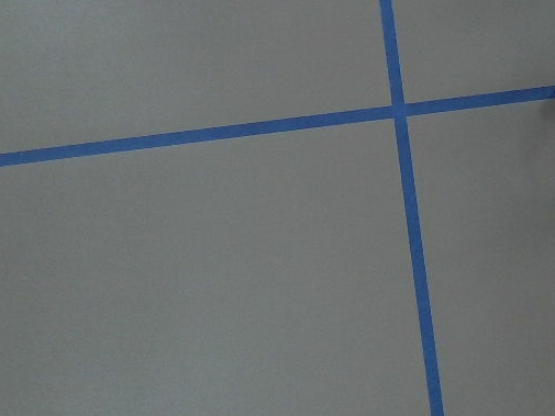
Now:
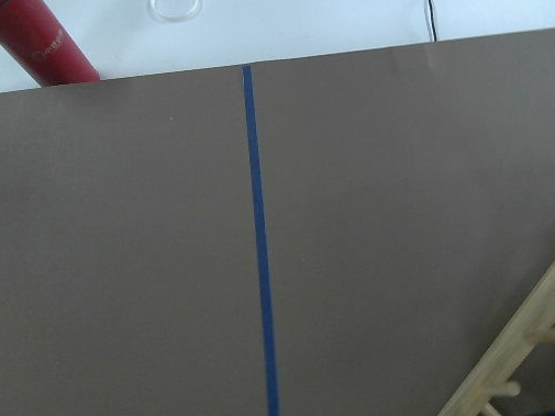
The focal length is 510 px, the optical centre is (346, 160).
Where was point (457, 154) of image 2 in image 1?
out of view
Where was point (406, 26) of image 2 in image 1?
out of view
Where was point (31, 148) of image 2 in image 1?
out of view
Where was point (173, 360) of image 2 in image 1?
out of view
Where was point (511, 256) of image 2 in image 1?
out of view
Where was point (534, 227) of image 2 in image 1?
out of view
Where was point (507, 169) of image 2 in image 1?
out of view
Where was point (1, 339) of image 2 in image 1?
out of view
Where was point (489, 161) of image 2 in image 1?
out of view
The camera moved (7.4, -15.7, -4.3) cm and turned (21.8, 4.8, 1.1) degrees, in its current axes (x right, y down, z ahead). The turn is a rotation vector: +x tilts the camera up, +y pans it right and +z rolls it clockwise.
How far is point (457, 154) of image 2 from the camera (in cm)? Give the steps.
Match in image 1: out of view, so can't triangulate
Depth by eye ≈ 56.1 cm
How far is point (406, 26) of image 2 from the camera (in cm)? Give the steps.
Match in image 1: out of view, so can't triangulate
Depth by eye ≈ 72.3 cm
